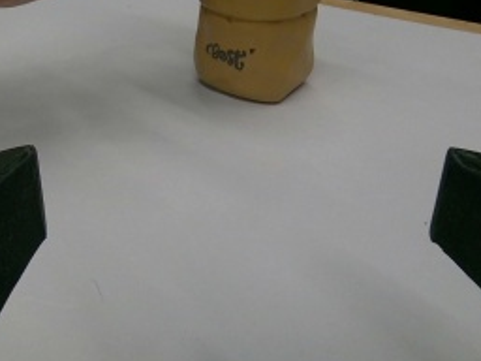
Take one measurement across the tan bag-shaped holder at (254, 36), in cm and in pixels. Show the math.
True size ≈ 7.6 cm
Opposite edges: (198, 25), (312, 35)
Size in the image = √((312 − 198)² + (35 − 25)²) = 114 px
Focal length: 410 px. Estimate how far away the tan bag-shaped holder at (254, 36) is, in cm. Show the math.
Depth = focal length × true size ÷ size in the image = 410 × 7.6 ÷ 114 = 27.3 cm
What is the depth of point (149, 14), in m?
0.45
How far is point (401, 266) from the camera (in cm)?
16.6
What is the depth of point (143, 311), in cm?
15.7
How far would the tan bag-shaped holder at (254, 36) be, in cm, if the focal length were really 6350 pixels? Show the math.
Depth = focal length × true size ÷ size in the image = 6350 × 7.6 ÷ 114 = 423.3 cm
